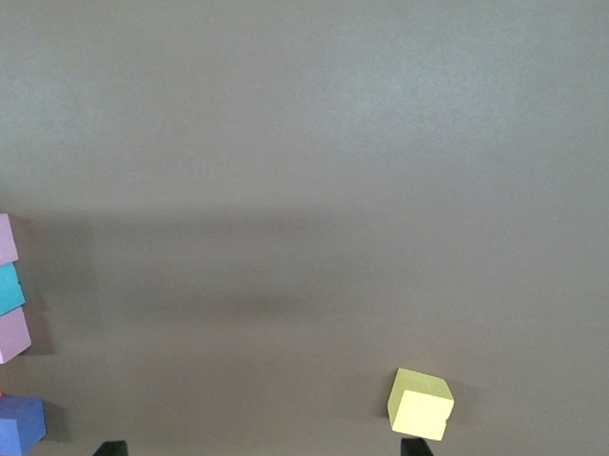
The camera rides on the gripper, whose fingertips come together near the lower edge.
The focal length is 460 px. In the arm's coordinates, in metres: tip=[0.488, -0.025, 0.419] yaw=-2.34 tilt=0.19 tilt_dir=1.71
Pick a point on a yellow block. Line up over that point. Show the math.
Yellow block: at (419, 405)
Spot straight below the gripper: (324, 236)
Error right in the picture ≈ 0.118 m
Error up in the picture ≈ -0.196 m
Picture right, in the arm's axes = (cos(yaw), sin(yaw)) = (cos(-2.34), sin(-2.34)) = (-0.696, -0.718)
Picture up, in the arm's axes = (-sin(yaw), cos(yaw)) = (0.718, -0.696)
Move = error right · picture right + error up · picture up = 0.118 · (-0.696, -0.718) + (-0.196) · (0.718, -0.696) = (-0.223, 0.052) m
New position = tip + move = (0.488, -0.025) + (-0.223, 0.052) = (0.265, 0.027) m
Distance to move = √((-0.223)² + 0.052²) = 0.229 m
Lined up before the move (within 0.02 m)? 0.229 ≥ 0.02, so no
